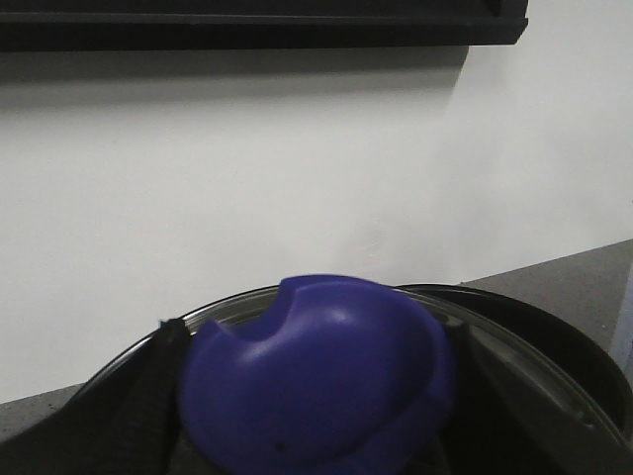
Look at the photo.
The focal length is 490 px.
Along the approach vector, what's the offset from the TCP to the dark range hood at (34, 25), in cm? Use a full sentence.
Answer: The approach-axis offset between the TCP and the dark range hood at (34, 25) is 23.1 centimetres.
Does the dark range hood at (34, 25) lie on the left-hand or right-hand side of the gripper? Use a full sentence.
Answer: Aligning the TCP with the dark range hood at (34, 25) requires a shift to the left.
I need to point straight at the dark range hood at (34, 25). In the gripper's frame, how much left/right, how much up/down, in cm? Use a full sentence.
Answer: The in-plane displacement from the gripper axis to the dark range hood at (34, 25) amounts to 17.1 centimetres to the left and 7.7 centimetres up.
